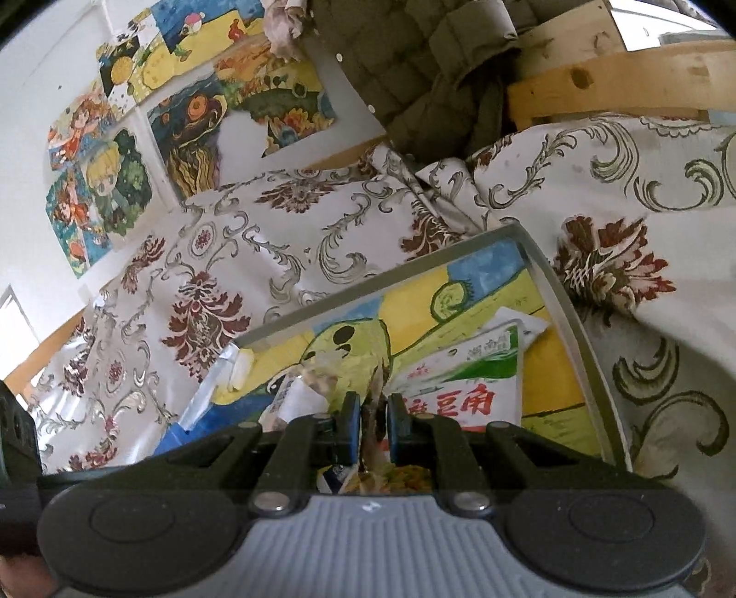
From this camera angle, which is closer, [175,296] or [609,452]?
[609,452]

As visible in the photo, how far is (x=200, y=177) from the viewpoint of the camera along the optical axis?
864mm

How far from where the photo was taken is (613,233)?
0.17 metres

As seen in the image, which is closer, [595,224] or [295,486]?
[295,486]

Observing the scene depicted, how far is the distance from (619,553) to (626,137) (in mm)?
283

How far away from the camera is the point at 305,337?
0.37 m

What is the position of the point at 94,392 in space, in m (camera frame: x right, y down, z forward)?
(-0.493, 0.128, 0.444)

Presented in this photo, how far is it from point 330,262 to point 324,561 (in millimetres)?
410

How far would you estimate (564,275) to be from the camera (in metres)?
0.20

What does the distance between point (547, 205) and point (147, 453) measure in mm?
509

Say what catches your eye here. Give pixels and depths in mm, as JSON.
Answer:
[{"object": "tray", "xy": [575, 331], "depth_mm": 155}]

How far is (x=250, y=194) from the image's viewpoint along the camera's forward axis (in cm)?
58.2

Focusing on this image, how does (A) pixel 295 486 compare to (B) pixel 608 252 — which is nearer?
(A) pixel 295 486

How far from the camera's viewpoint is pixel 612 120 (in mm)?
196

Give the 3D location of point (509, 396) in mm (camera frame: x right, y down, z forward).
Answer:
(67, 37, 154)

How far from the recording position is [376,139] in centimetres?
83.7

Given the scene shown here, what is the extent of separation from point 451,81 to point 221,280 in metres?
0.45

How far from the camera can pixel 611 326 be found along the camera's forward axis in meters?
0.15
